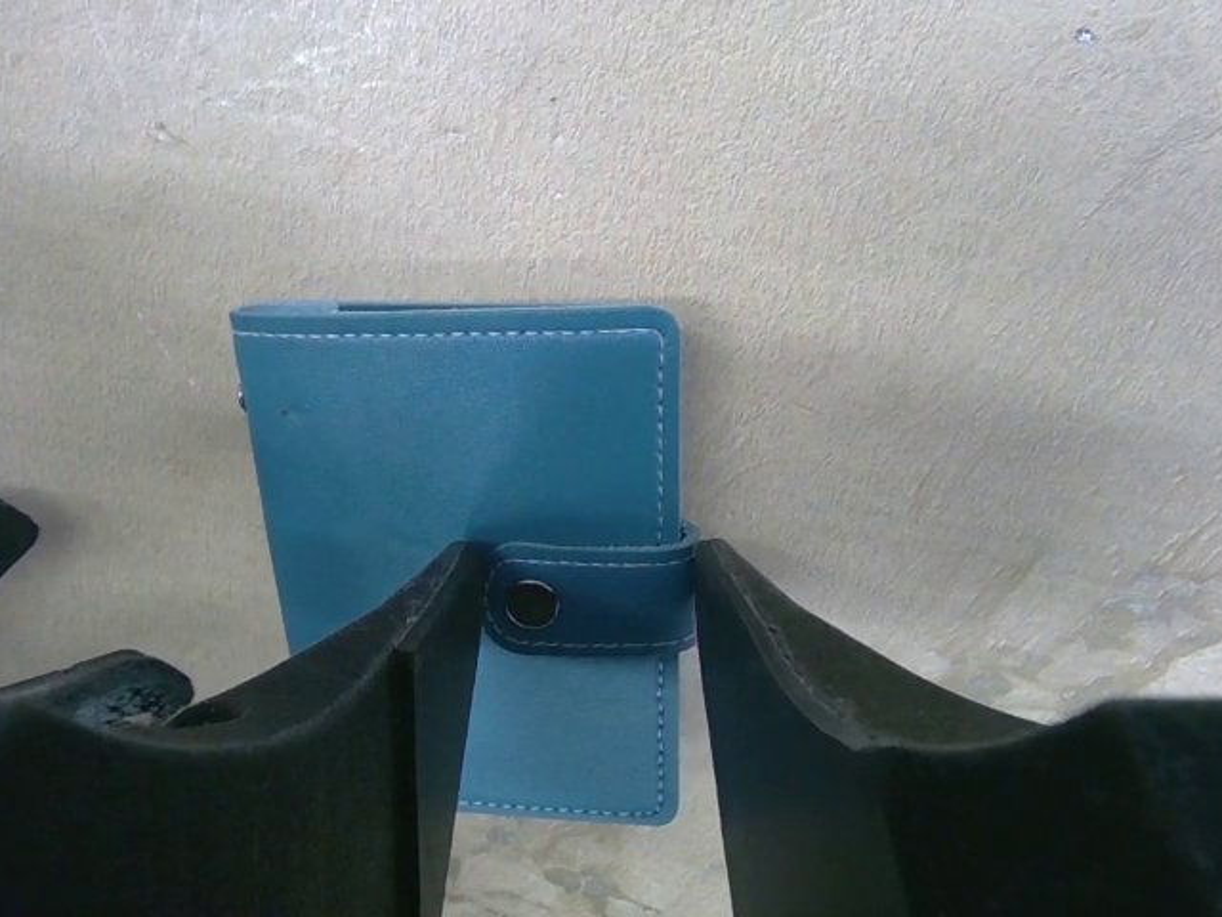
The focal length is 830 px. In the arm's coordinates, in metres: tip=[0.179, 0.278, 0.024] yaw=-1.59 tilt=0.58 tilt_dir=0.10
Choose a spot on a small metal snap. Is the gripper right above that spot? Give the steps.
Small metal snap: pixel (531, 600)
Where the gripper would land: (587, 556)
Error right in the picture ≈ -0.010 m
Error up in the picture ≈ -0.006 m
Picture right, in the arm's axes = (cos(yaw), sin(yaw)) = (cos(-1.59), sin(-1.59)) = (-0.019, -1.000)
Picture up, in the arm's axes = (-sin(yaw), cos(yaw)) = (1.000, -0.019)
Move = error right · picture right + error up · picture up = -0.010 · (-0.019, -1.000) + (-0.006) · (1.000, -0.019) = (-0.006, 0.010) m
Goal = tip + move = (0.179, 0.278) + (-0.006, 0.010) = (0.173, 0.288) m
Length of the move = √((-0.006)² + 0.010²) = 0.012 m
Lined up (within 0.02 m)? 0.012 < 0.02, so yes
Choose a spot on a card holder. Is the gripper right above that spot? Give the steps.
Card holder: pixel (459, 421)
Where the gripper would land: (587, 556)
Error right in the picture ≈ -0.022 m
Error up in the picture ≈ 0.025 m
Picture right, in the arm's axes = (cos(yaw), sin(yaw)) = (cos(-1.59), sin(-1.59)) = (-0.019, -1.000)
Picture up, in the arm's axes = (-sin(yaw), cos(yaw)) = (1.000, -0.019)
Move = error right · picture right + error up · picture up = -0.022 · (-0.019, -1.000) + 0.025 · (1.000, -0.019) = (0.025, 0.022) m
Goal = tip + move = (0.179, 0.278) + (0.025, 0.022) = (0.204, 0.300) m
Length of the move = √(0.025² + 0.022²) = 0.033 m
Lined up (within 0.02 m)? 0.033 ≥ 0.02, so no
